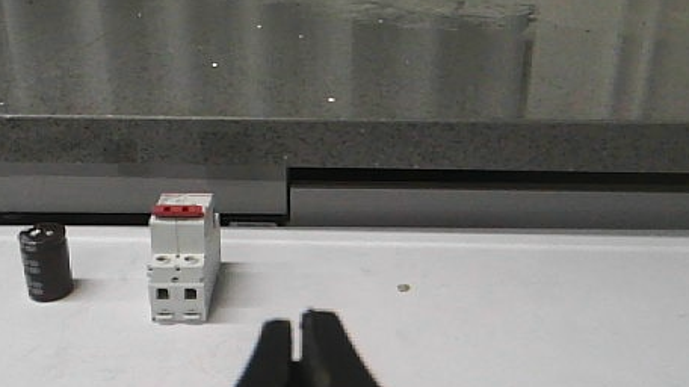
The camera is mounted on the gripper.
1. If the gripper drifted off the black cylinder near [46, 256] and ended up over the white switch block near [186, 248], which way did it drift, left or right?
right
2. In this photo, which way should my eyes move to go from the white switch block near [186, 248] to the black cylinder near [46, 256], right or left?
left
